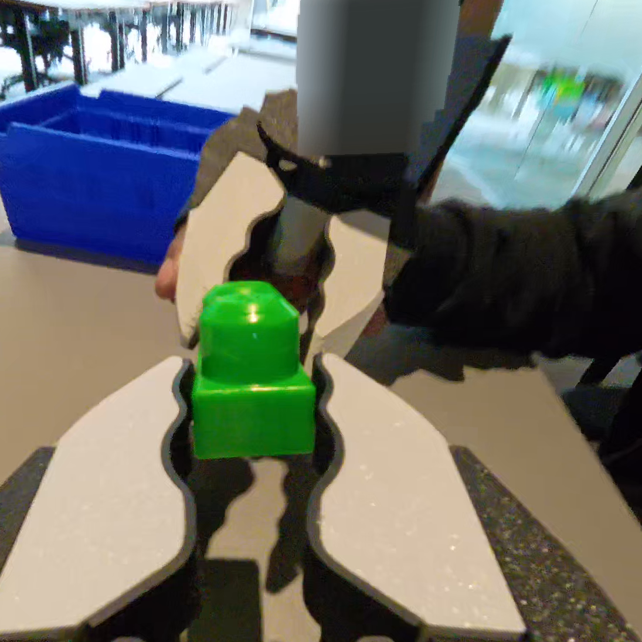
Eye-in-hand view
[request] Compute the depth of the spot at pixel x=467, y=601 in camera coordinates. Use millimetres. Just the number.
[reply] 64
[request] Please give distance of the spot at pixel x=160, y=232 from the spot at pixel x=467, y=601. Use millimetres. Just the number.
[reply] 419
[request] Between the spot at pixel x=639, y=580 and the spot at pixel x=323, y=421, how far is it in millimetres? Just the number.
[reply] 266
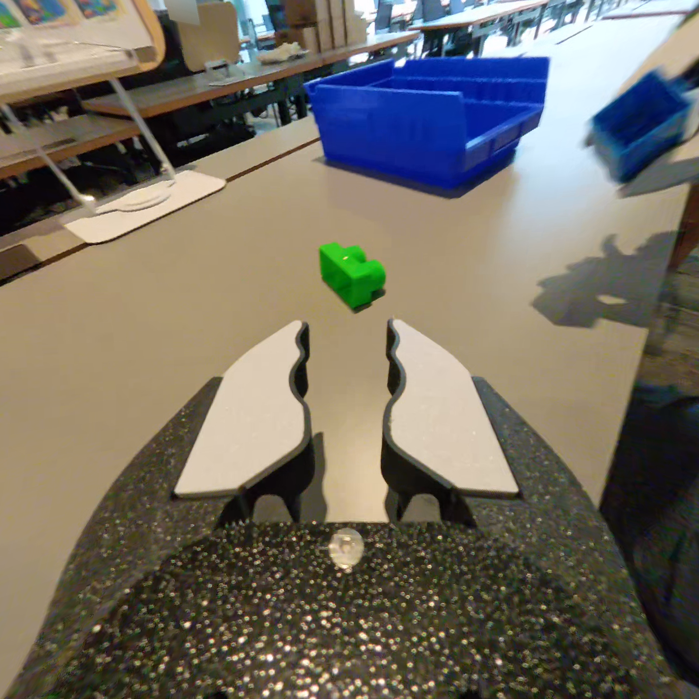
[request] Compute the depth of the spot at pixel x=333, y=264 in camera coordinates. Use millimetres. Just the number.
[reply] 259
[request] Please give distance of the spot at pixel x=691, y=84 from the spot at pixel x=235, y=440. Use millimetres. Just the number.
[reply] 313
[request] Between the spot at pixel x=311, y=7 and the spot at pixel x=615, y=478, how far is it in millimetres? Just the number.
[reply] 3020
